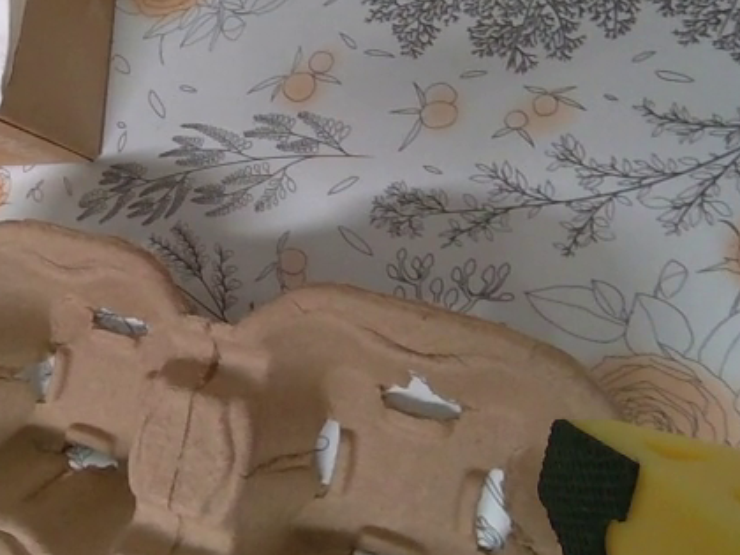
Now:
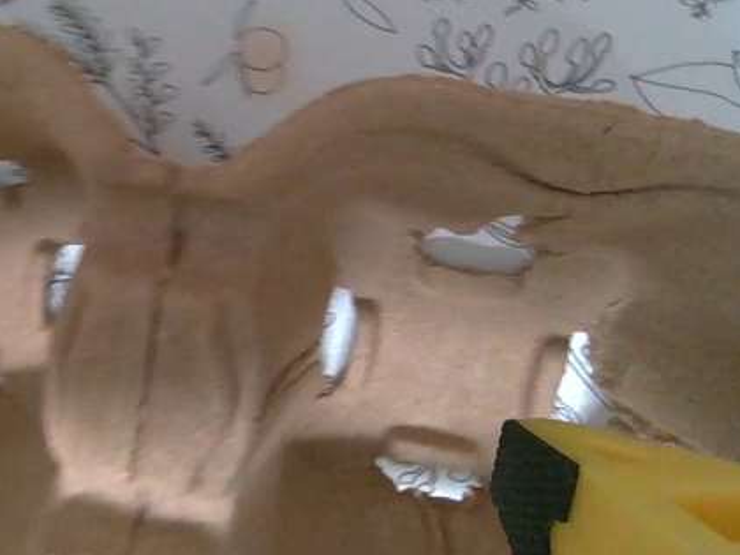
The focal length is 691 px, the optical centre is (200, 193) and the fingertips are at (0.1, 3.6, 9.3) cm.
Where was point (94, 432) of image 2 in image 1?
[151, 473]
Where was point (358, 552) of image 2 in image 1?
out of view
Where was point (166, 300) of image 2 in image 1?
[197, 397]
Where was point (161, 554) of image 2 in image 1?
out of view
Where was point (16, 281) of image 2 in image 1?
[132, 396]
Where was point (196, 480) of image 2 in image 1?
[205, 509]
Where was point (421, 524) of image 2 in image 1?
out of view
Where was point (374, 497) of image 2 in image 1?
out of view
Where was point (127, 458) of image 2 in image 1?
[168, 491]
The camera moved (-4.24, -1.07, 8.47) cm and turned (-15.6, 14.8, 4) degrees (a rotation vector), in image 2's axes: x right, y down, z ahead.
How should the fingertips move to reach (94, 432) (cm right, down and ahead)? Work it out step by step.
Match in image 1: (151, 473)
Lens distortion: small
With the camera's turn undone = (151, 473) rotated by (15.6, -14.8, -4) degrees = (-13, 287)
Disparity in y = 287 - 432 = -145 px
Pixels from centre = 287 - 193 = 94 px
Depth = (focal length * move down - pixels from centre * move ahead) / disparity = (691 * (-1.07) - 94 * 8.47) / (-145) = (-739.37 - 796.18) / (-145) = -1535.55 / (-145) = 10.6 cm
Right of the camera = (x - centre x) * depth / focal length = (94 - 200) * 10.6 / 691 = -1.6 cm
Down from the camera = (y - centre y) * depth / focal length = (432 - 193) * 10.6 / 691 = 3.7 cm
From the fingertips = (right, down, depth) - fingertips = (-1.6, 3.7, 10.6) - (0.1, 3.6, 9.3) = (-1.7, 0.1, 1.3) cm
If I closed now, would that point be between the fingertips? maybe
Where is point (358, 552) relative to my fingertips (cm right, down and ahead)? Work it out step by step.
Match in image 1: out of view, so can't triangulate
Depth by eye ~ 12.6 cm
Right of the camera = (x - centre x) * depth / focal length = (358 - 200) * 12.6 / 691 = 2.9 cm
Down from the camera = (y - centre y) * depth / focal length = (552 - 193) * 12.6 / 691 = 6.5 cm
From the fingertips = (right, down, depth) - fingertips = (2.9, 6.5, 12.6) - (0.1, 3.6, 9.3) = (2.8, 2.9, 3.3) cm
If I closed now, would that point be between the fingertips? no
